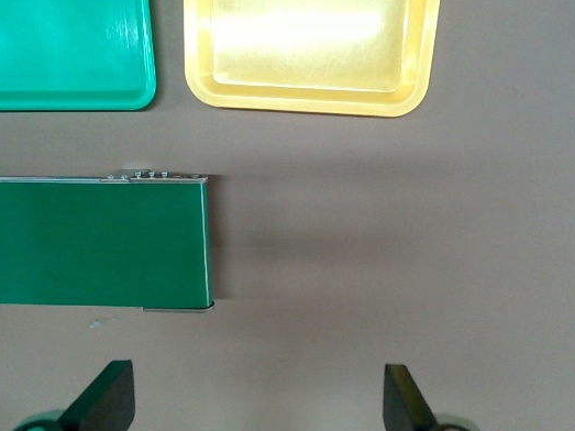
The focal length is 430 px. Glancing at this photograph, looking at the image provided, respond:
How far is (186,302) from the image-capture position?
0.499 metres

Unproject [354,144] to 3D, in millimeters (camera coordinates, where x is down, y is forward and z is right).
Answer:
(-84, 506, 80)

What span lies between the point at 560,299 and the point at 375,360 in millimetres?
256

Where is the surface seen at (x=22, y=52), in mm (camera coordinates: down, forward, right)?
(-188, 490, -306)

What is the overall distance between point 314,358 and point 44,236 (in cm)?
37.7

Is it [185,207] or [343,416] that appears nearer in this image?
[185,207]

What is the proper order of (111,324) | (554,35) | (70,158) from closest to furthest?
(554,35)
(70,158)
(111,324)

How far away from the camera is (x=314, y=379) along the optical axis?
0.602 m

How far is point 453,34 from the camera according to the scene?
0.466 m

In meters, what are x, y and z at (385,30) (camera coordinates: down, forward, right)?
(-0.204, 0.468, 0.108)

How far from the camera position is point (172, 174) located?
1.723 feet

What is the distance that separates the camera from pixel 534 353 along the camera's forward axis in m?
0.575

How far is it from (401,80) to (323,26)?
0.106 meters

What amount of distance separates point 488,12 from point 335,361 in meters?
0.470

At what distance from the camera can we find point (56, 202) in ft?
1.538

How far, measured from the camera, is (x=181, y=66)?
48.9 cm

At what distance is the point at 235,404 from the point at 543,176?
1.691 ft

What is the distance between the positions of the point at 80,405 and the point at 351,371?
526 mm

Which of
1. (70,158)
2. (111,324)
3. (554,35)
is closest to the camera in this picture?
(554,35)

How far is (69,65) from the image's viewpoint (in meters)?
0.492

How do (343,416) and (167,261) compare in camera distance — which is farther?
(343,416)

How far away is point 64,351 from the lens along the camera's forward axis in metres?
0.607

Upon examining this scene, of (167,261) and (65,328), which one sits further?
(65,328)
